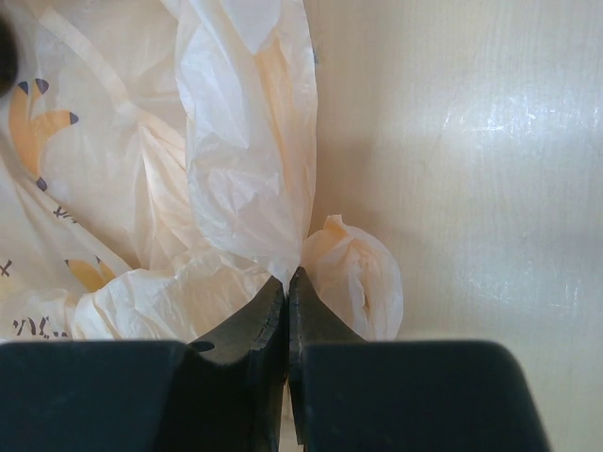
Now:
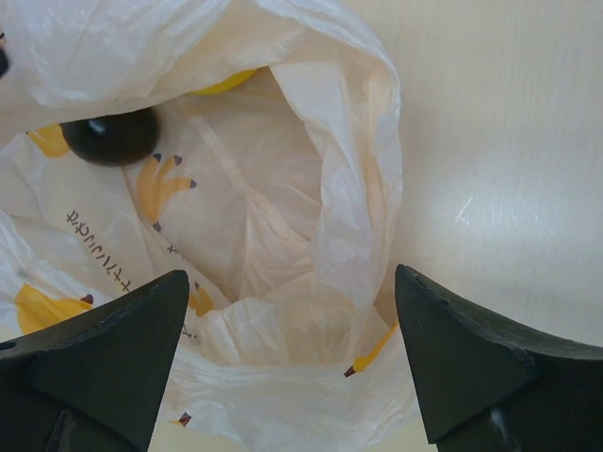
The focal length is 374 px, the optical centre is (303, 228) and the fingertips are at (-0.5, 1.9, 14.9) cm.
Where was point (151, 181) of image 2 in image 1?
[25, 122]
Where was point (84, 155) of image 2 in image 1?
out of view
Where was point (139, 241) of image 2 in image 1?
[17, 207]
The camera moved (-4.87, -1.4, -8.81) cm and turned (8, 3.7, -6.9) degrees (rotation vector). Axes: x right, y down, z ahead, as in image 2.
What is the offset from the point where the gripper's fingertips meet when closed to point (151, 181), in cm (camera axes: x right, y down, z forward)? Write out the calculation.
Same point in image 1: (25, 122)
Lens distortion: small
Corrected for the turn = (25, 122) rotated by (-8, -3.7, 6.9) degrees = (9, 139)
Disparity in x = 9 - 151 = -142 px
Pixels from centre = 9 - 303 = -294 px
Depth = (focal length * move right - pixels from centre * move ahead) / disparity = (374 * (-4.87) - (-294) * (-8.81)) / (-142) = (-1821.38 - 2590.14) / (-142) = -4411.52 / (-142) = 31.1 cm
Right of the camera = (x - centre x) * depth / focal length = (151 - 303) * 31.1 / 374 = -12.6 cm
Down from the camera = (y - centre y) * depth / focal length = (181 - 228) * 31.1 / 374 = -3.9 cm
Offset = (right, down, depth) - fingertips = (-12.6, -3.9, 31.1) - (-0.5, 1.9, 14.9) = (-12.1, -5.8, 16.2) cm
Between the fingers? no
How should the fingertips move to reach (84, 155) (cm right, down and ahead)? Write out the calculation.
Same point in image 1: out of view, so can't triangulate
Estimated depth ≈ 27.6 cm
Right of the camera ≈ -16.4 cm
Down from the camera ≈ -5.4 cm
Offset = (right, down, depth) - fingertips = (-16.4, -5.4, 27.6) - (-0.5, 1.9, 14.9) = (-15.9, -7.3, 12.7) cm
Between the fingers? no
